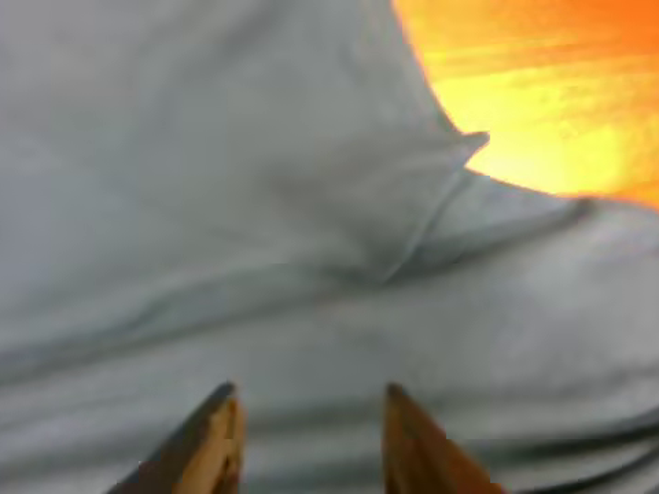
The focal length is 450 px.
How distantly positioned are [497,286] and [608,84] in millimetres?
179

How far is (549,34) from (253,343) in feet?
0.914

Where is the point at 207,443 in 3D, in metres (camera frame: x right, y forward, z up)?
(-0.019, 0.069, -0.031)

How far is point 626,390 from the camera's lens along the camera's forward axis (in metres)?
0.303

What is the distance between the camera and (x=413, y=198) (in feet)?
0.817

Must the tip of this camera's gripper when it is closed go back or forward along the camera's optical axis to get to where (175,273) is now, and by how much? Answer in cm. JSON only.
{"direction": "forward", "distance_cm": 10.2}

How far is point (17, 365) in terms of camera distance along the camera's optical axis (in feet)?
0.561

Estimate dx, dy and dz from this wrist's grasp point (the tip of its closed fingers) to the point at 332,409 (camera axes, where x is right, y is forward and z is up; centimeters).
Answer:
(0.6, 12.2, -4.6)

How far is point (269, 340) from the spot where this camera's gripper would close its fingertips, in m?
0.118

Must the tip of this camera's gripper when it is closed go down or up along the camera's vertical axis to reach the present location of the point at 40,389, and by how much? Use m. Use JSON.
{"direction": "down", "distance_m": 0.023}

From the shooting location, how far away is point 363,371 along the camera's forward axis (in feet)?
0.743

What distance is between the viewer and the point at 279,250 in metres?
0.217

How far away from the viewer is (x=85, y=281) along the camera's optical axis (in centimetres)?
18.3

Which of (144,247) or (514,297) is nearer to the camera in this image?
(144,247)

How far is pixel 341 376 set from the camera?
0.726 feet

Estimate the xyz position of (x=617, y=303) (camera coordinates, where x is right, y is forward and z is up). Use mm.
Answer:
(195, 306, -39)

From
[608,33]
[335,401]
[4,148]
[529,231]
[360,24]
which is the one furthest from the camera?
[608,33]

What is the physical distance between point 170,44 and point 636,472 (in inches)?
15.11

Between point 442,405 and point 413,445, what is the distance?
19.3 cm

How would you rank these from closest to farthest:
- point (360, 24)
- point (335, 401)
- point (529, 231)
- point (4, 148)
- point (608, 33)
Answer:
point (4, 148) → point (335, 401) → point (360, 24) → point (529, 231) → point (608, 33)

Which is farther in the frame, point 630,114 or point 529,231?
point 630,114

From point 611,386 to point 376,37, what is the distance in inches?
10.56

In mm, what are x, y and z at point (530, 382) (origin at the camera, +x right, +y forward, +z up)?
(121, 272, -82)

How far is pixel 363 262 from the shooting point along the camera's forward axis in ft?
0.767

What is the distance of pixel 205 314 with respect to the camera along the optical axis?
0.658 feet

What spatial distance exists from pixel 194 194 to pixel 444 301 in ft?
0.478

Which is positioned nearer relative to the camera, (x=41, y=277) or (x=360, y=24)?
(x=41, y=277)
